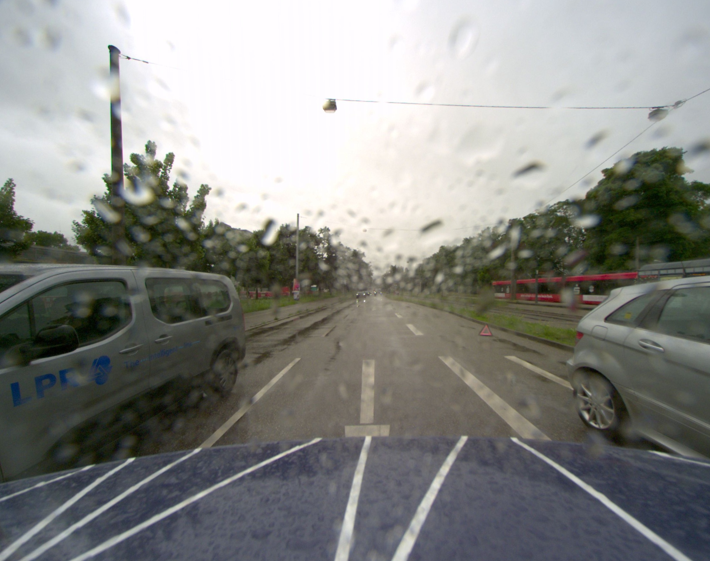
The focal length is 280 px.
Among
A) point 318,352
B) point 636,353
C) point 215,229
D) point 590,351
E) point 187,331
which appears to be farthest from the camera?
point 215,229

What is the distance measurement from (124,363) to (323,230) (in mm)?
50251

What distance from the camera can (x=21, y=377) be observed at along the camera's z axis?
6.18 feet

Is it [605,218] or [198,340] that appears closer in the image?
[198,340]

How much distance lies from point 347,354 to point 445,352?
2521mm

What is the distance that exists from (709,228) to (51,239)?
10034 cm

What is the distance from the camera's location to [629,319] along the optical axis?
8.21 feet

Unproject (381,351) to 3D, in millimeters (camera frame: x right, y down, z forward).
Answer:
(723, 1880, 7372)

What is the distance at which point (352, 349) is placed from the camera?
309 inches

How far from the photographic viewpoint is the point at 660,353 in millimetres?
2119

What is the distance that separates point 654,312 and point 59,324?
4995 millimetres

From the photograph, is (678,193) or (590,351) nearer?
(590,351)

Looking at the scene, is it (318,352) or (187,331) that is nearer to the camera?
(187,331)

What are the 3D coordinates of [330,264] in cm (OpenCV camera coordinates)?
(-437, -279, 5159)

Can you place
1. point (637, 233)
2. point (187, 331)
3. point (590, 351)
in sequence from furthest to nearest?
point (637, 233) > point (187, 331) > point (590, 351)

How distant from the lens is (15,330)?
78.3 inches

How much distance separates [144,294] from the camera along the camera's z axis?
3.02m

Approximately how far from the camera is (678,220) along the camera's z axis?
33.9 m

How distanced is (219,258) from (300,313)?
723 inches

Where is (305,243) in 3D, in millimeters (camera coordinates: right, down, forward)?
(-8284, -6268, 49172)

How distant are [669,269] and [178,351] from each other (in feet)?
77.4

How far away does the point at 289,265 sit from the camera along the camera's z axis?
169 feet

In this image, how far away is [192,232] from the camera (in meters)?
13.3
